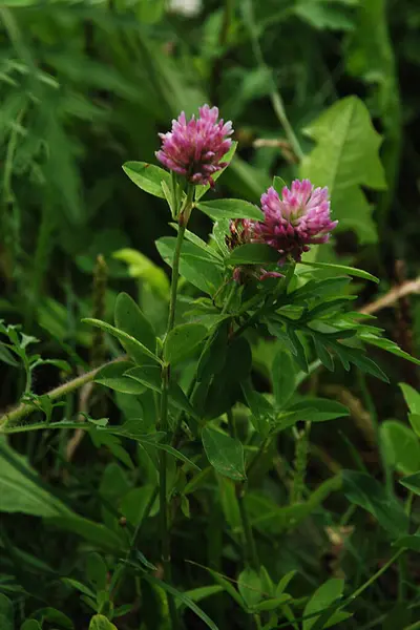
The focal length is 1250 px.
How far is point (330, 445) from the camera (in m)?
0.732
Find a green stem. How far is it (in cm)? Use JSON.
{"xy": [164, 403], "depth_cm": 48.4}
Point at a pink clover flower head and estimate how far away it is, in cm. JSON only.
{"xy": [295, 219], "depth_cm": 45.4}
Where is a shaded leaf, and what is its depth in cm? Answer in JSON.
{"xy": [224, 454], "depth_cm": 48.2}
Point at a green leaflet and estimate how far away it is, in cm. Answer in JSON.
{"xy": [347, 164], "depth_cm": 70.6}
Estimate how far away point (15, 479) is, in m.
0.577
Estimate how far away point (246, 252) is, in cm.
45.7
